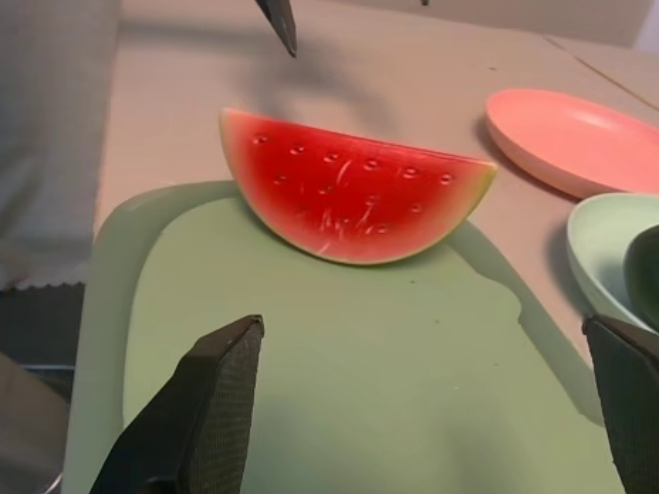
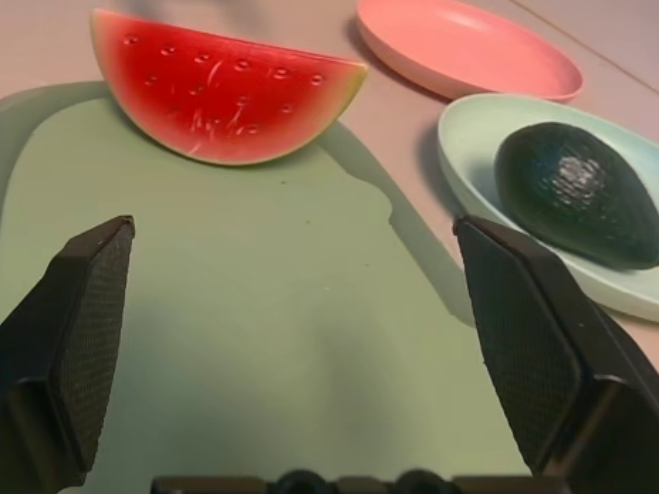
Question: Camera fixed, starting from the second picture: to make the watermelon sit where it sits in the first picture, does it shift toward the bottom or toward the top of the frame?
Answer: toward the bottom

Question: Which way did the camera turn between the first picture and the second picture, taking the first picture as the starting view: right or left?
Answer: right

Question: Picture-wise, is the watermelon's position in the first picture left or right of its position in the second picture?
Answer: right

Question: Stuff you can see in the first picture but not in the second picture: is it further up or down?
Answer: up

